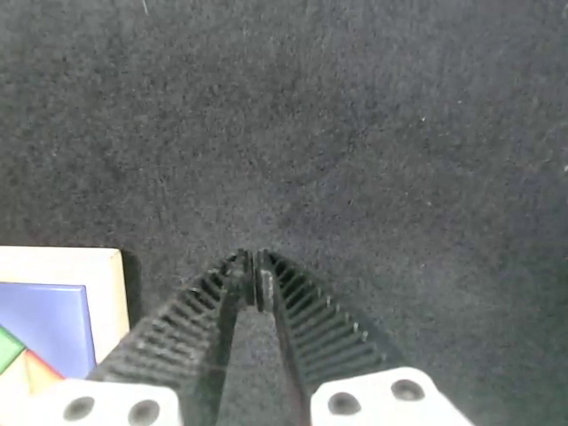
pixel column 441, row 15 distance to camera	12.3cm.
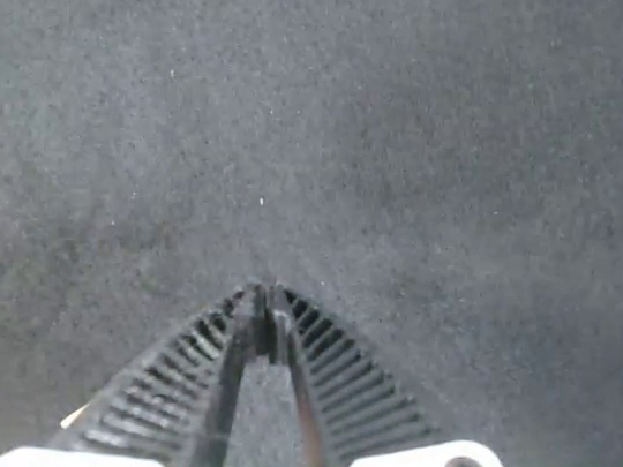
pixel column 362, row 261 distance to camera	16.2cm.
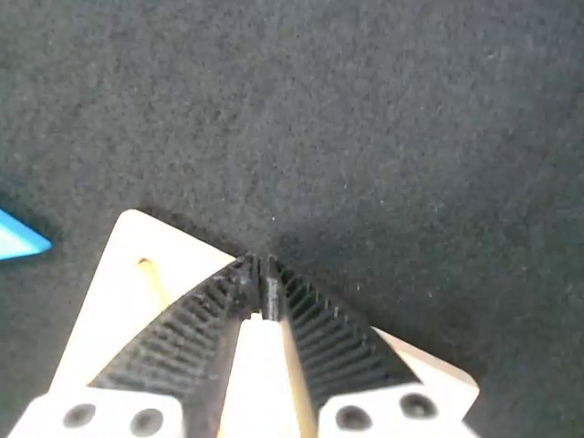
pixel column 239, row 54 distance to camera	12.0cm.
